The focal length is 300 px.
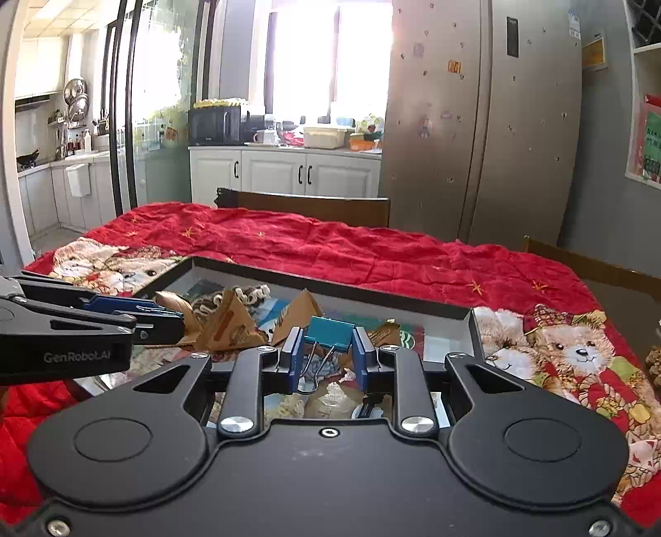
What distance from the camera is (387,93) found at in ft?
3.845

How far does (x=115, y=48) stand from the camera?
3.761 feet

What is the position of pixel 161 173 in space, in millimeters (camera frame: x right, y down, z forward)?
(-1205, -622, 1929)

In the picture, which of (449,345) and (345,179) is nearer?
(449,345)

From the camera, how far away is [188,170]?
2.126 meters

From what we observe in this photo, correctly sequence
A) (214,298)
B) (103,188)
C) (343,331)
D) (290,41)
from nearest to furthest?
(343,331)
(214,298)
(290,41)
(103,188)

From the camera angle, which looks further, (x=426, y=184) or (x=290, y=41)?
(x=290, y=41)

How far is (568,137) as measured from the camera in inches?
38.90

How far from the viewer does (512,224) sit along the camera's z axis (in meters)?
1.212

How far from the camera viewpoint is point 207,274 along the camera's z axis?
1.150ft

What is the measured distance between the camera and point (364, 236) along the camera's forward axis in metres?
0.522

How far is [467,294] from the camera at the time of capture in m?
0.373

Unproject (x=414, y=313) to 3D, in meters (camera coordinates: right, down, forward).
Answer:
(0.087, 0.054, 0.298)

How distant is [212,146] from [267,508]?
214.8 cm

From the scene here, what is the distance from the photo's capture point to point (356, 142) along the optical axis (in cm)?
179.7

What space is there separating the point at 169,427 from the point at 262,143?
1.938 metres

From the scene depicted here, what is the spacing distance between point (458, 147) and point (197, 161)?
1694 millimetres

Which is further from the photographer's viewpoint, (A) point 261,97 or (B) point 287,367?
(A) point 261,97

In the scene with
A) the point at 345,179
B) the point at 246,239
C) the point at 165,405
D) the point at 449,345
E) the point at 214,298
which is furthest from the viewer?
the point at 345,179

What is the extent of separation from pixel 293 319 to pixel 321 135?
68.28 inches

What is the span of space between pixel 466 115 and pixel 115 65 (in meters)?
1.910

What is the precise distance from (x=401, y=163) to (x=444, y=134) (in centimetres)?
23.1

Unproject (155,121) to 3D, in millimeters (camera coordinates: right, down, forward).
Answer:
(-1202, -964, 1747)
